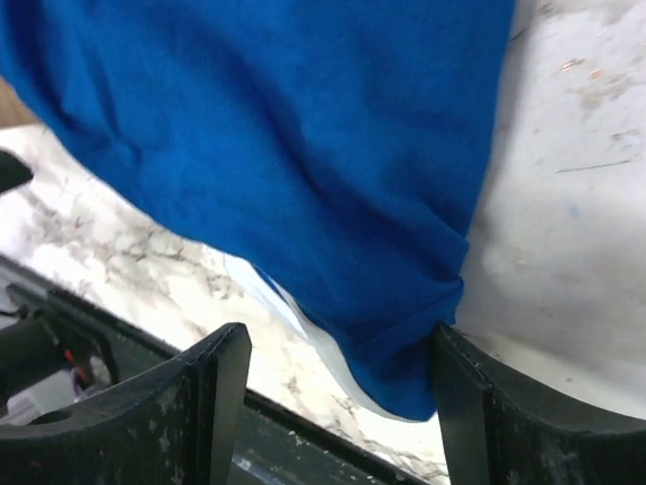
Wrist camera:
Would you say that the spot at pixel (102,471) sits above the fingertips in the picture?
no
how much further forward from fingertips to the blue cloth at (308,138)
~2.3 cm
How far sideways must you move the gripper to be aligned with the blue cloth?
0.7 cm left
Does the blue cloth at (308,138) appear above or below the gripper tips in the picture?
above
